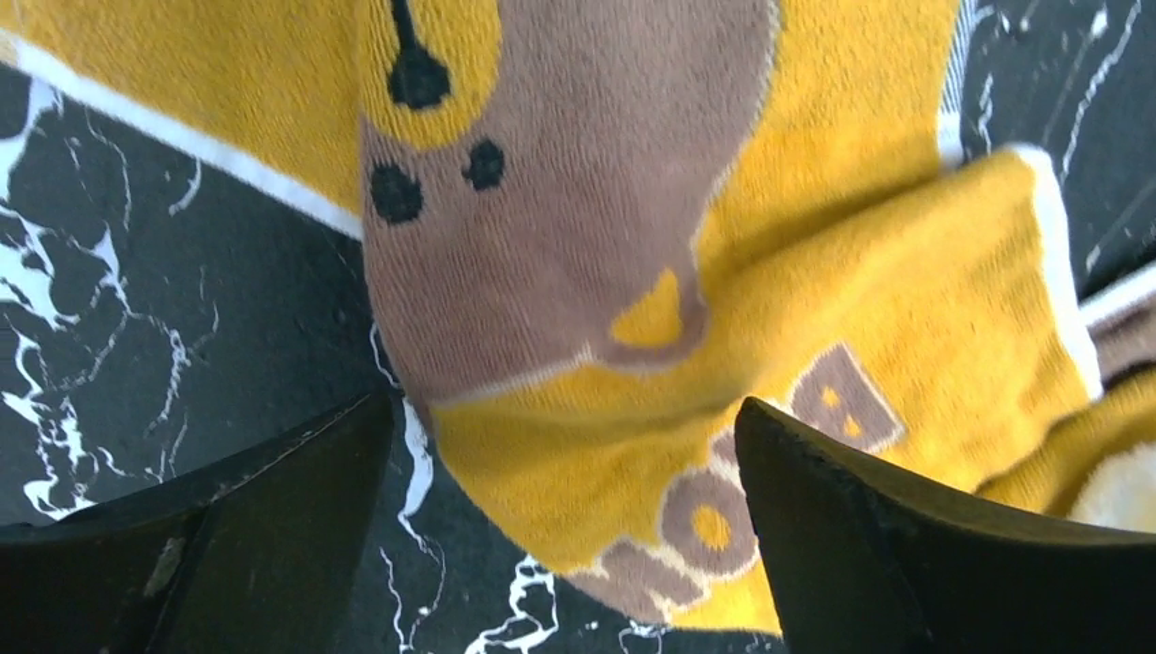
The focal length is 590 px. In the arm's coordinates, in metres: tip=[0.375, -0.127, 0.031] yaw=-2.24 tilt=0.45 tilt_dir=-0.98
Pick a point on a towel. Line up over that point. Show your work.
Towel: pixel (676, 221)
Going straight down, the gripper lands at: (559, 406)
Offset right in the picture ≈ 0.031 m
Offset up in the picture ≈ 0.043 m
Picture right, in the arm's axes = (cos(yaw), sin(yaw)) = (cos(-2.24), sin(-2.24)) = (-0.620, -0.784)
Picture up, in the arm's axes = (-sin(yaw), cos(yaw)) = (0.784, -0.620)
Move = offset right × picture right + offset up × picture up = 0.031 × (-0.620, -0.784) + 0.043 × (0.784, -0.620) = (0.014, -0.051) m
New position = tip + move = (0.375, -0.127) + (0.014, -0.051) = (0.389, -0.178) m
Distance to move = √(0.014² + (-0.051)²) = 0.053 m
Lined up before moving (within 0.02 m)? 0.053 ≥ 0.02, so no
